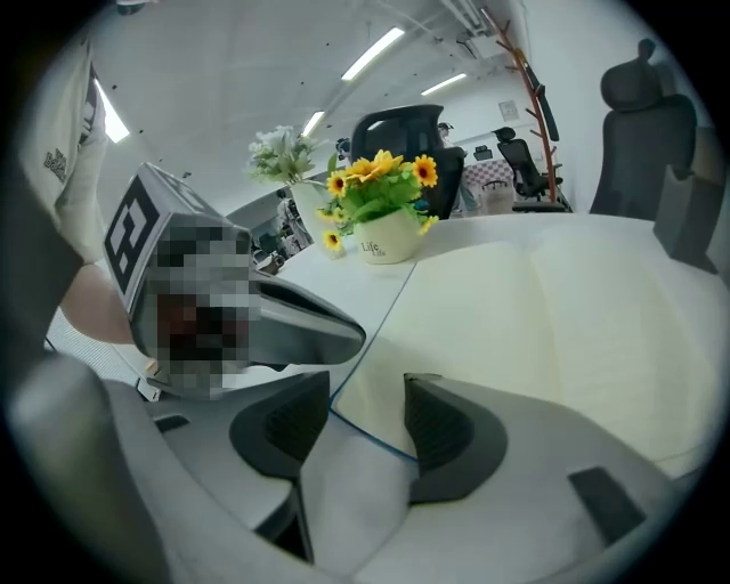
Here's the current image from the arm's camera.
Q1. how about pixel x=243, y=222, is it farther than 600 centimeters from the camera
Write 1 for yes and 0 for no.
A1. 0

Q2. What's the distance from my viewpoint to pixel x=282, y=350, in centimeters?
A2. Estimated at 9.3 centimeters.

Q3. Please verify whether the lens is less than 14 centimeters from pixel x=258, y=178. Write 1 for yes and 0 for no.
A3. 0

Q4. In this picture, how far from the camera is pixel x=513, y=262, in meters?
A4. Looks like 0.158 meters.

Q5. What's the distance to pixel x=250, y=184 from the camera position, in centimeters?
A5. Roughly 353.3 centimeters.

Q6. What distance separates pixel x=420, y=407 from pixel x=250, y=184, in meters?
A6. About 5.400 meters apart.

